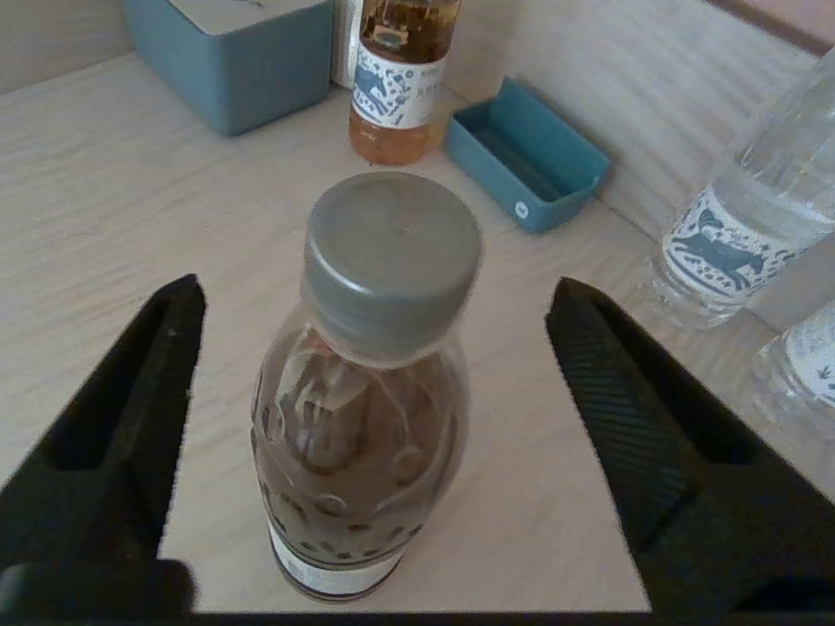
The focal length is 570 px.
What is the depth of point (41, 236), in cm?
39.2
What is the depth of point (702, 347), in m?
0.359
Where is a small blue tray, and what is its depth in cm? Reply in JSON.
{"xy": [526, 161], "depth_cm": 43.7}
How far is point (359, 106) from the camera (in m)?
0.414
